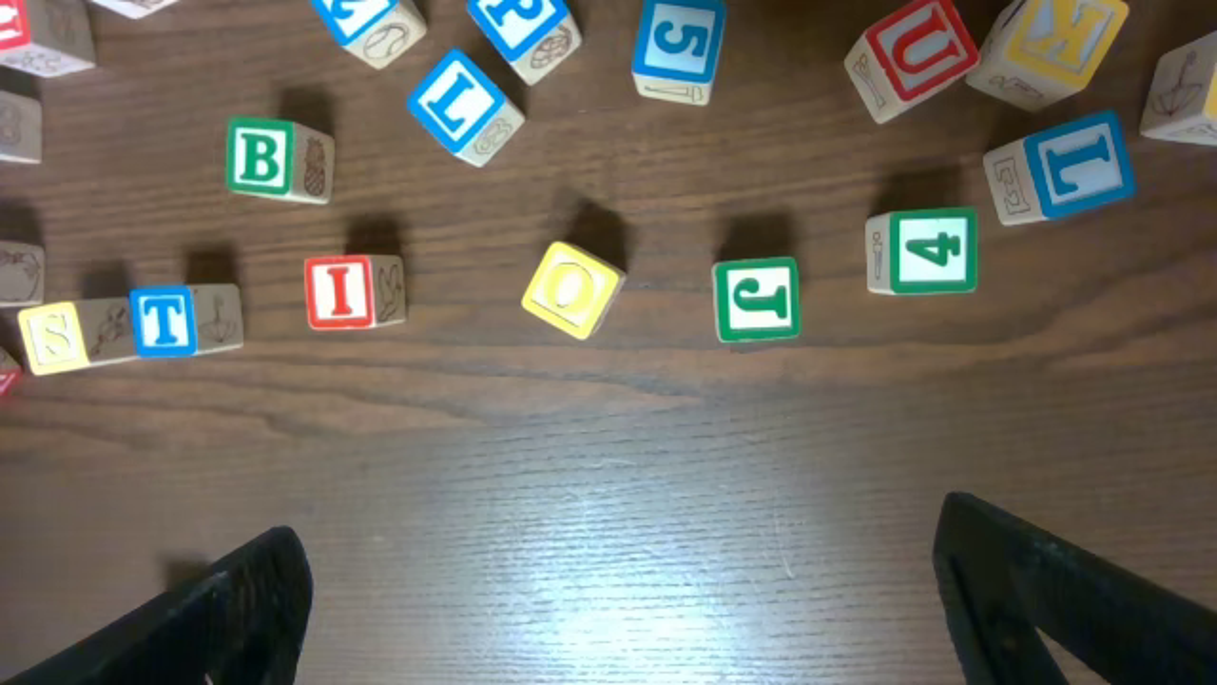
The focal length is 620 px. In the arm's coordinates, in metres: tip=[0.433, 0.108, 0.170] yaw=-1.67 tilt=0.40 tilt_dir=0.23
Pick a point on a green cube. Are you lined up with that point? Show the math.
Green cube: pixel (280, 155)
Where the gripper would land: (660, 398)
Gap right in the picture ≈ -0.153 m
Gap up in the picture ≈ 0.101 m
Picture right, in the arm's axes = (cos(yaw), sin(yaw)) = (cos(-1.67), sin(-1.67)) = (-0.099, -0.995)
Picture up, in the arm's axes = (-sin(yaw), cos(yaw)) = (0.995, -0.099)
Move = gap right · picture right + gap up · picture up = -0.153 · (-0.099, -0.995) + 0.101 · (0.995, -0.099) = (0.116, 0.142) m
Target = tip + move = (0.433, 0.108) + (0.116, 0.142) = (0.549, 0.250) m
Length of the move = √(0.116² + 0.142²) = 0.183 m
Lined up (within 0.02 m)? 0.183 ≥ 0.02, so no
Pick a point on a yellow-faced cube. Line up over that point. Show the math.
Yellow-faced cube: pixel (577, 282)
Where the gripper would land: (660, 398)
Gap right in the picture ≈ -0.031 m
Gap up in the picture ≈ 0.049 m
Picture right, in the arm's axes = (cos(yaw), sin(yaw)) = (cos(-1.67), sin(-1.67)) = (-0.099, -0.995)
Picture up, in the arm's axes = (-sin(yaw), cos(yaw)) = (0.995, -0.099)
Move = gap right · picture right + gap up · picture up = -0.031 · (-0.099, -0.995) + 0.049 · (0.995, -0.099) = (0.052, 0.026) m
Target = tip + move = (0.433, 0.108) + (0.052, 0.026) = (0.485, 0.134) m
Length of the move = √(0.052² + 0.026²) = 0.058 m
Lined up before moving (within 0.02 m)? 0.058 ≥ 0.02, so no
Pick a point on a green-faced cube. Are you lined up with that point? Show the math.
Green-faced cube: pixel (923, 244)
Where the gripper would land: (660, 398)
Gap right in the picture ≈ 0.095 m
Gap up in the picture ≈ 0.064 m
Picture right, in the arm's axes = (cos(yaw), sin(yaw)) = (cos(-1.67), sin(-1.67)) = (-0.099, -0.995)
Picture up, in the arm's axes = (-sin(yaw), cos(yaw)) = (0.995, -0.099)
Move = gap right · picture right + gap up · picture up = 0.095 · (-0.099, -0.995) + 0.064 · (0.995, -0.099) = (0.054, -0.101) m
Target = tip + move = (0.433, 0.108) + (0.054, -0.101) = (0.487, 0.007) m
Length of the move = √(0.054² + (-0.101)²) = 0.115 m
Lined up (within 0.02 m)? 0.115 ≥ 0.02, so no
